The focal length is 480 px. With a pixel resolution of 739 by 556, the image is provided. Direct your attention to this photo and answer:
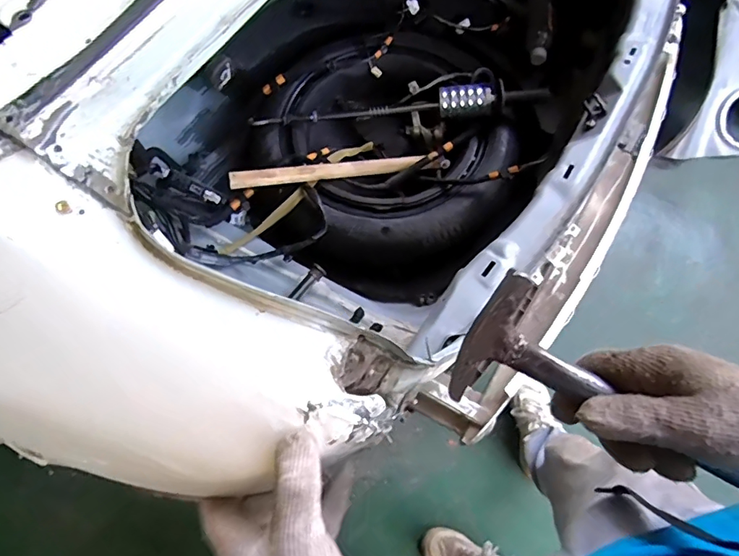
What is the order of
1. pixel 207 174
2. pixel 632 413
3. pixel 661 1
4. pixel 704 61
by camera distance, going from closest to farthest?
pixel 632 413 → pixel 661 1 → pixel 207 174 → pixel 704 61

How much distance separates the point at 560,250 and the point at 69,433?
631mm

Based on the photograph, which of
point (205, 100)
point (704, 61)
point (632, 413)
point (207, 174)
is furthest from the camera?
point (704, 61)

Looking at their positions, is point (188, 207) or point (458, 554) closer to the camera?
point (188, 207)

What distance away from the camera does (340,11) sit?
1.176 meters

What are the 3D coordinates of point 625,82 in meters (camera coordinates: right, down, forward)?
(0.410, -0.313, 0.784)

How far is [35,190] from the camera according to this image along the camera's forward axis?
34.8 centimetres

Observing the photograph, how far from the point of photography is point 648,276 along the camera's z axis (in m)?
1.434

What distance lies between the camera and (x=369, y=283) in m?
0.950

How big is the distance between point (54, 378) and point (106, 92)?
20.8cm

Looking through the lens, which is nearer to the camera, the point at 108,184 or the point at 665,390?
the point at 665,390

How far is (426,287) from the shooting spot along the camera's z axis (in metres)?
0.969

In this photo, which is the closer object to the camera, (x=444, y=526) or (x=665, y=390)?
(x=665, y=390)

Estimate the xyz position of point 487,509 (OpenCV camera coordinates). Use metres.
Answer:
(0.298, 0.584, 1.205)

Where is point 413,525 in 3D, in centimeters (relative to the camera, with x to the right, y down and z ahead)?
(10.9, 62.1, 119.2)

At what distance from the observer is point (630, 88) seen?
0.771m

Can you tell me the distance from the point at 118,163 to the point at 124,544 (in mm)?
1230

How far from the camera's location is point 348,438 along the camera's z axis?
31.3 cm

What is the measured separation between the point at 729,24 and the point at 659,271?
76.4cm

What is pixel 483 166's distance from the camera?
98.9 cm

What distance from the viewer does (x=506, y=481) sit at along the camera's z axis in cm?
122.4

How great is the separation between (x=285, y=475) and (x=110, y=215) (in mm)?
237

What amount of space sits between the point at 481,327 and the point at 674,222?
1.457 metres
